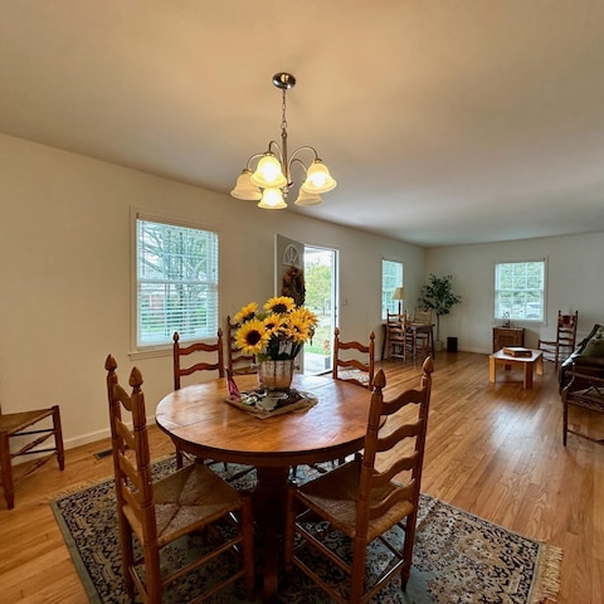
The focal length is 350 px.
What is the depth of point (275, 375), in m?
1.82
